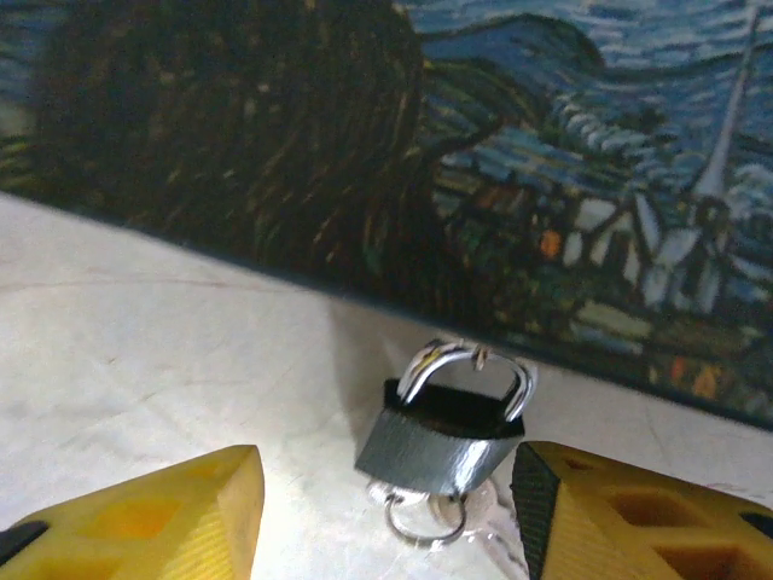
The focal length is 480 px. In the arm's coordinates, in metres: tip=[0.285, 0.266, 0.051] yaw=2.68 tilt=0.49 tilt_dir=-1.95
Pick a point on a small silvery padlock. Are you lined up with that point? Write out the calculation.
Small silvery padlock: at (446, 441)
Where the gripper would land: (390, 455)
Offset right in the picture ~ 0.012 m
Offset up in the picture ~ 0.005 m
Picture right, in the arm's axes = (cos(yaw), sin(yaw)) = (cos(2.68), sin(2.68)) = (-0.895, 0.445)
Picture up, in the arm's axes = (-sin(yaw), cos(yaw)) = (-0.445, -0.895)
Move = offset right * picture right + offset up * picture up = 0.012 * (-0.895, 0.445) + 0.005 * (-0.445, -0.895) = (-0.013, 0.001) m
New position = tip + move = (0.285, 0.266) + (-0.013, 0.001) = (0.272, 0.267) m
Length of the move = sqrt((-0.013)**2 + 0.001**2) = 0.013 m
Lined up (within 0.02 m)? 0.013 < 0.02, so yes
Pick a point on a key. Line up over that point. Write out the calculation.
Key: at (423, 518)
Where the gripper would land: (390, 455)
Offset right in the picture ~ 0.008 m
Offset up in the picture ~ -0.026 m
Picture right, in the arm's axes = (cos(yaw), sin(yaw)) = (cos(2.68), sin(2.68)) = (-0.895, 0.445)
Picture up, in the arm's axes = (-sin(yaw), cos(yaw)) = (-0.445, -0.895)
Move = offset right * picture right + offset up * picture up = 0.008 * (-0.895, 0.445) + (-0.026) * (-0.445, -0.895) = (0.004, 0.027) m
New position = tip + move = (0.285, 0.266) + (0.004, 0.027) = (0.289, 0.293) m
Length of the move = sqrt(0.004**2 + 0.027**2) = 0.027 m
Lined up already (within 0.02 m)? 0.027 >= 0.02, so no
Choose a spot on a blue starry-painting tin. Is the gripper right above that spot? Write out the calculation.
Blue starry-painting tin: at (507, 181)
Where the gripper would land: (390, 455)
Offset right in the picture ~ 0.016 m
Offset up in the picture ~ 0.047 m
Picture right, in the arm's axes = (cos(yaw), sin(yaw)) = (cos(2.68), sin(2.68)) = (-0.895, 0.445)
Picture up, in the arm's axes = (-sin(yaw), cos(yaw)) = (-0.445, -0.895)
Move = offset right * picture right + offset up * picture up = 0.016 * (-0.895, 0.445) + 0.047 * (-0.445, -0.895) = (-0.035, -0.035) m
New position = tip + move = (0.285, 0.266) + (-0.035, -0.035) = (0.250, 0.231) m
Length of the move = sqrt((-0.035)**2 + (-0.035)**2) = 0.049 m
Lined up (within 0.02 m)? 0.049 >= 0.02, so no
